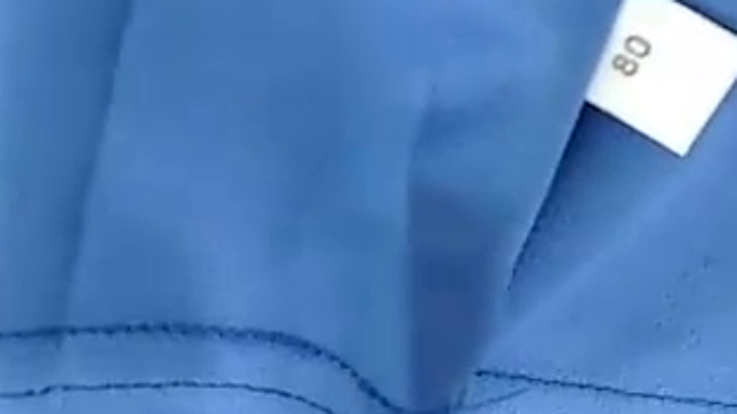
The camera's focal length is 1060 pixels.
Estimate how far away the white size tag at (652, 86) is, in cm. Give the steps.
True span: about 1.6 cm
Opposite edges: (629, 127), (695, 12)
Span in the image = sqrt((695 - 629)^2 + (127 - 12)^2) = 133 px
Depth = focal length * true span / span in the image = 1060 * 1.6 / 133 = 12.8 cm
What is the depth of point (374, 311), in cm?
15.1
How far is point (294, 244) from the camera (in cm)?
14.9
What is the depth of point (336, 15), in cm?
13.6
